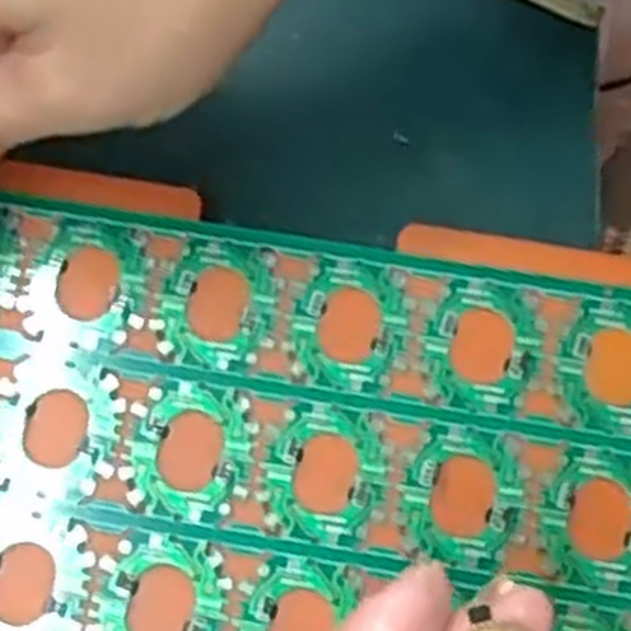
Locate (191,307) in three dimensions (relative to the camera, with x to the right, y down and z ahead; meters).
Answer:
(-0.032, -0.002, 0.271)

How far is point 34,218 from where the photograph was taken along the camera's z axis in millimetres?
277

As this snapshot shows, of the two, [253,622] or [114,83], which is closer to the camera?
[114,83]

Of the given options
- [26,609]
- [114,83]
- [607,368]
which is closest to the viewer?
[114,83]

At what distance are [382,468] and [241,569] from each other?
4.3 cm

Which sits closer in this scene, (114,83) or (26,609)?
(114,83)

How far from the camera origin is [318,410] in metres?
0.263

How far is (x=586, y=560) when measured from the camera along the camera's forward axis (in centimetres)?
25.4

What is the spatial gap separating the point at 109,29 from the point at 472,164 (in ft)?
0.405

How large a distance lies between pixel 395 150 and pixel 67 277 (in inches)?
3.90

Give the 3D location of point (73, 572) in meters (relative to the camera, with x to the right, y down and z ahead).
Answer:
(-0.058, 0.062, 0.246)

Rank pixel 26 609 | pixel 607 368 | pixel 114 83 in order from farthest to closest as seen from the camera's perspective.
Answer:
pixel 607 368 → pixel 26 609 → pixel 114 83

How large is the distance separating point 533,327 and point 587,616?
2.88 inches

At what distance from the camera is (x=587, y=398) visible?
0.267m

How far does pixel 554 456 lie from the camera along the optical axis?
0.858 ft

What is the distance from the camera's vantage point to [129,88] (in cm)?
22.2

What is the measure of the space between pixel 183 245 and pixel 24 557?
8.9 cm

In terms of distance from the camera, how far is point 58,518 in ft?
0.824

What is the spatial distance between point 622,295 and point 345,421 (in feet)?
0.257

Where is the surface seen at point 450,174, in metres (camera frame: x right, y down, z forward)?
(0.037, -0.038, 0.302)

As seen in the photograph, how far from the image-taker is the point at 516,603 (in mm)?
189

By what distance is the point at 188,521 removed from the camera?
0.252m
